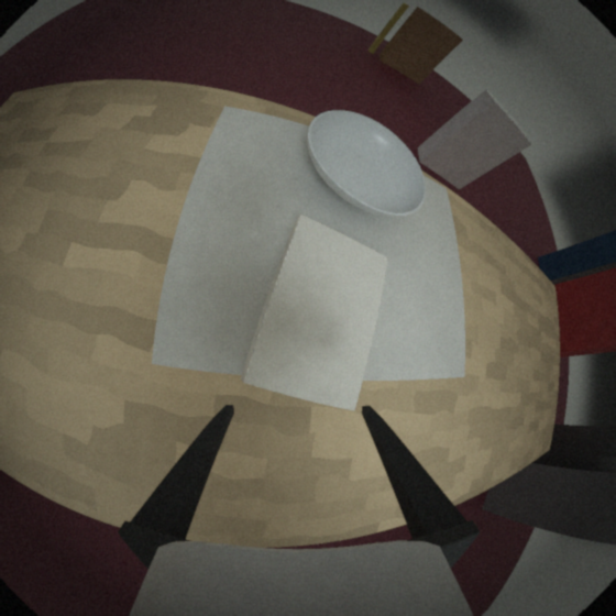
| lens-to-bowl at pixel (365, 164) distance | 320 millimeters. |
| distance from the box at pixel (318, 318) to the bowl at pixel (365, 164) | 246 millimeters. |
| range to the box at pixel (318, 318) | 227 millimeters. |
